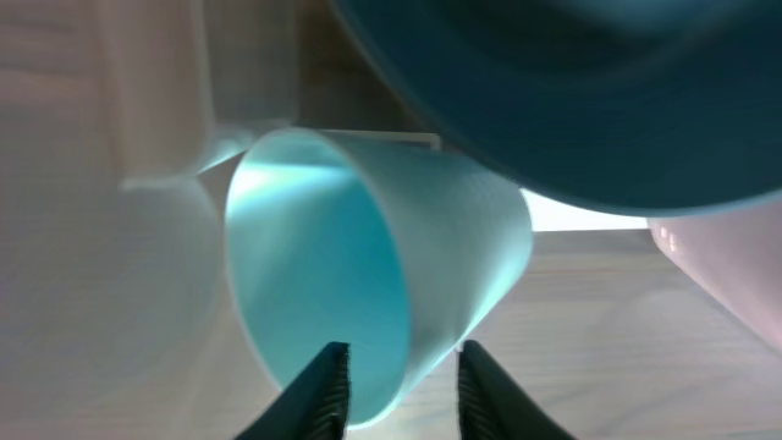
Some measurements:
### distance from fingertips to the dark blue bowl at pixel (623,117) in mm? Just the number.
98

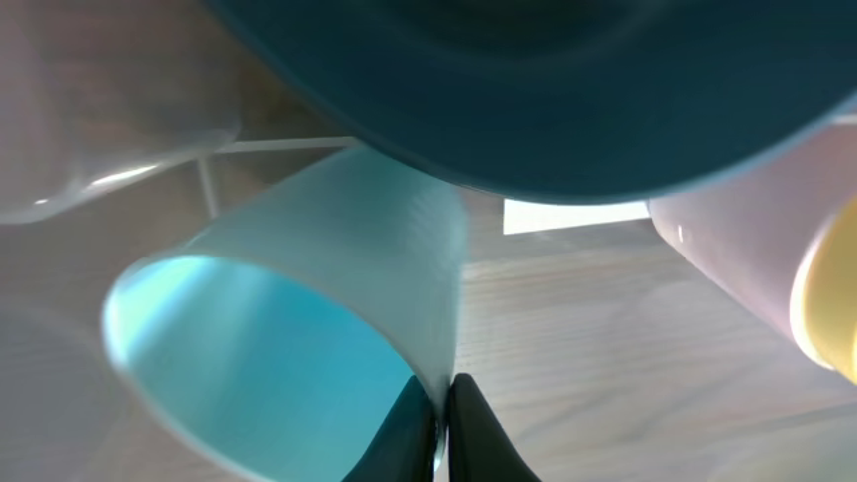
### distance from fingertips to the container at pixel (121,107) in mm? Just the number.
142

